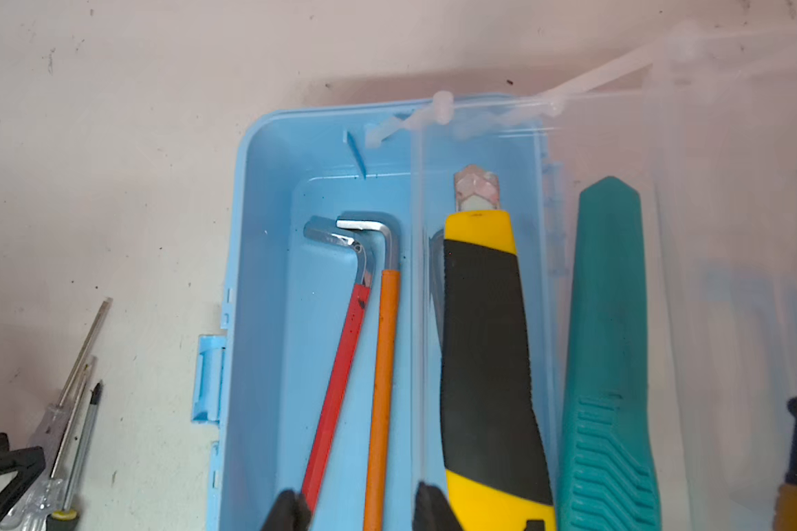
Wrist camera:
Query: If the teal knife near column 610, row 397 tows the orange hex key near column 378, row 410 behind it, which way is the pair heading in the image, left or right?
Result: Right
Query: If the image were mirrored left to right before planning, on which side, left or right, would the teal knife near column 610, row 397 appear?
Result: Left
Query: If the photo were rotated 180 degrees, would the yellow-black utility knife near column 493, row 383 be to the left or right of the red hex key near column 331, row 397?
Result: Left
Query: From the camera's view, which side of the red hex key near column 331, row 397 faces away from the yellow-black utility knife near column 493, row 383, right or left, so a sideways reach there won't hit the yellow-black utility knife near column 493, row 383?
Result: Left
